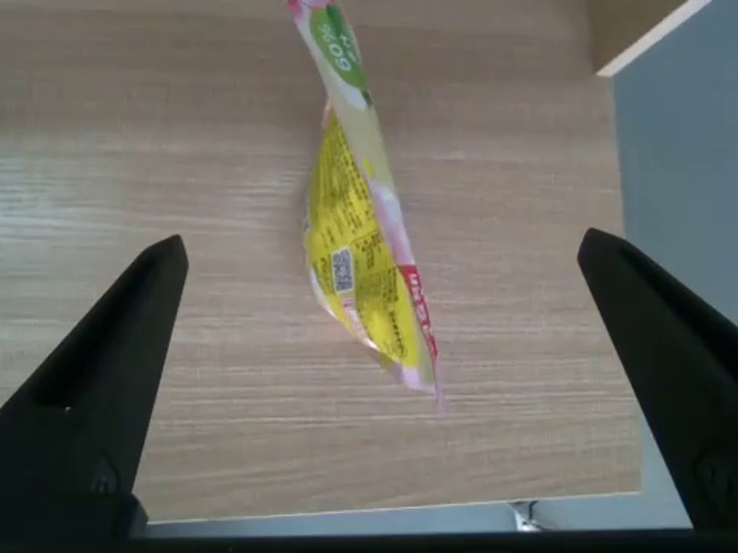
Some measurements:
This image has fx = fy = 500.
Prompt: how far the point at (641, 268) from the pouch near (366, 263)
Response: Approximately 152 mm

Prompt: Compare the pouch near (366, 263) with the point at (392, 49): which one is closer to the camera?
Response: The pouch near (366, 263)

Prompt: Check which of the point at (568, 108) and the point at (723, 473) is farther from the camera.
Response: The point at (568, 108)

Prompt: What depth does the camera see the point at (641, 268) at?
Response: Approximately 107 mm

Prompt: At what distance from the camera does the point at (257, 197) appear?
Response: Approximately 361 mm

Prompt: What distance is the point at (152, 234) from the camera at?
Response: Approximately 345 mm

